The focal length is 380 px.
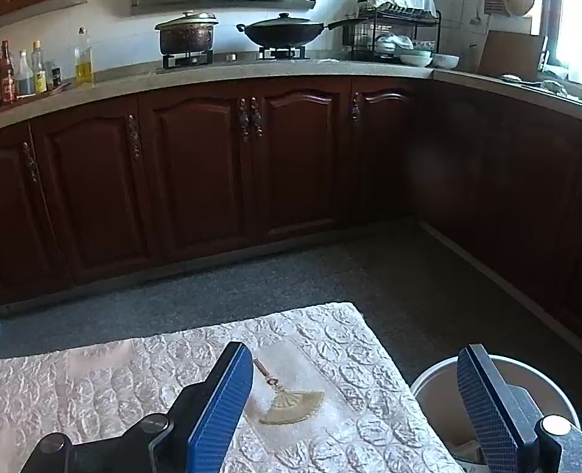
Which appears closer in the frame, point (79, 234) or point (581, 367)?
point (581, 367)

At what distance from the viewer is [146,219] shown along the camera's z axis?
136.3cm

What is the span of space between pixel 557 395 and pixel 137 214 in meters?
1.374

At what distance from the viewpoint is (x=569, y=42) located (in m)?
1.329

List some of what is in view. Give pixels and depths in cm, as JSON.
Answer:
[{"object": "small fan motif", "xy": [292, 406], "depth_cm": 36.9}, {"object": "table", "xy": [53, 399], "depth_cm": 36.9}]

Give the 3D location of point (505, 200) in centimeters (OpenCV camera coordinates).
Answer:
(80.0, -14.8, 126.0)

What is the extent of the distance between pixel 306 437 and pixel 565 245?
3.764 ft

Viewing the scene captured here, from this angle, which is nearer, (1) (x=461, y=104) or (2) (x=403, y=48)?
(1) (x=461, y=104)

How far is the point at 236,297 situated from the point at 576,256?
1.235 meters

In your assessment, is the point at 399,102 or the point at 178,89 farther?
the point at 399,102

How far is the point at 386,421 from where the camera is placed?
342 millimetres

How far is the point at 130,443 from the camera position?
0.072 m

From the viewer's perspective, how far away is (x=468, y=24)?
1805mm

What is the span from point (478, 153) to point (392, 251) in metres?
0.593

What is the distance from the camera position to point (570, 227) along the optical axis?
3.264 feet

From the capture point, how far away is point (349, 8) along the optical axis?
1765mm

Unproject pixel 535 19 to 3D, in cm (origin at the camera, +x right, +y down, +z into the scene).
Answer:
(117.9, -115.4, 140.7)

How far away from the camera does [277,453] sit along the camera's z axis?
1.054 feet
